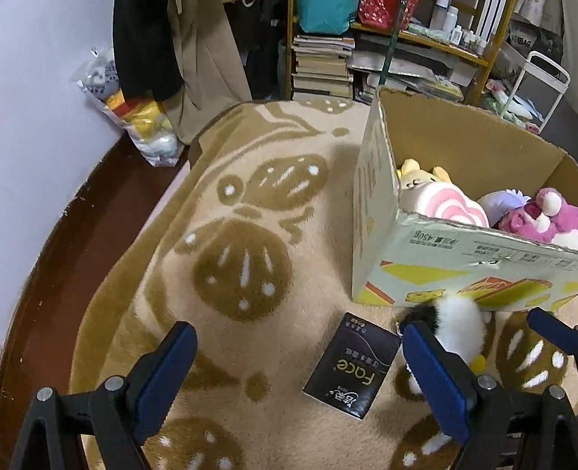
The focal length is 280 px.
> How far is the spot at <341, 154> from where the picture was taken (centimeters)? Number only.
31.3
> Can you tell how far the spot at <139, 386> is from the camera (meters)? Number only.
0.066
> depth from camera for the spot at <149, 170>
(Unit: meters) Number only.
0.939
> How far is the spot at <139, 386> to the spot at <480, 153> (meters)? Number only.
0.306
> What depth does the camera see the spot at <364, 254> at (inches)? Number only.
7.2
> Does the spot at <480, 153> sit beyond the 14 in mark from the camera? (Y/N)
N
